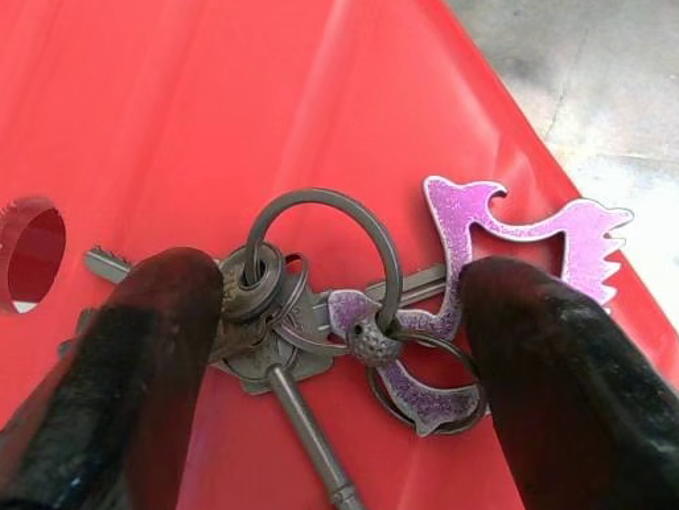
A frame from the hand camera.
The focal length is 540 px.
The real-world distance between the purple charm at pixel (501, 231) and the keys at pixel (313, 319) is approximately four centimetres.
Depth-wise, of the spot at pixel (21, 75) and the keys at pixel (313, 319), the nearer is the keys at pixel (313, 319).
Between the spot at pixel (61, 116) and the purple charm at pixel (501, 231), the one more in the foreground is the purple charm at pixel (501, 231).
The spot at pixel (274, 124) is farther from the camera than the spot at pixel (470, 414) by three centimetres.
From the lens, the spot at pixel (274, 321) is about eleven centimetres away.
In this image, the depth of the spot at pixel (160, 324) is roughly seven centimetres.
